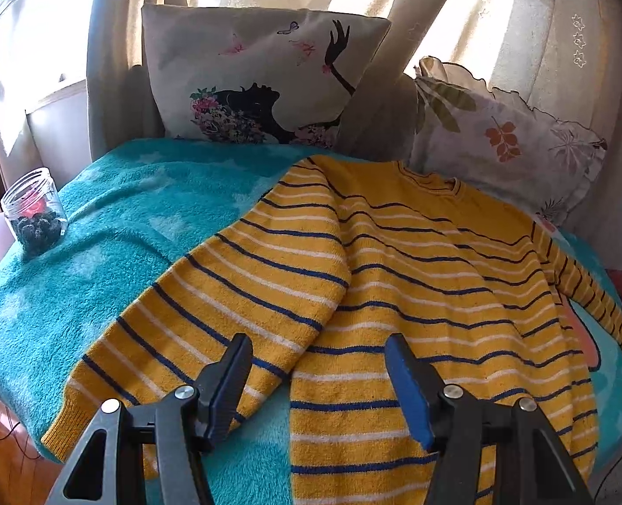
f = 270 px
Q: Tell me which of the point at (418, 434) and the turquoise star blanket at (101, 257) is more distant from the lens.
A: The turquoise star blanket at (101, 257).
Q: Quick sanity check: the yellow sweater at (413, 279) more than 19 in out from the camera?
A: No.
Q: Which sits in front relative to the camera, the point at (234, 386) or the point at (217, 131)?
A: The point at (234, 386).
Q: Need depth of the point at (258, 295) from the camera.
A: 8.2 in.
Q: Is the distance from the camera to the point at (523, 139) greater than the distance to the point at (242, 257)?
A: Yes.
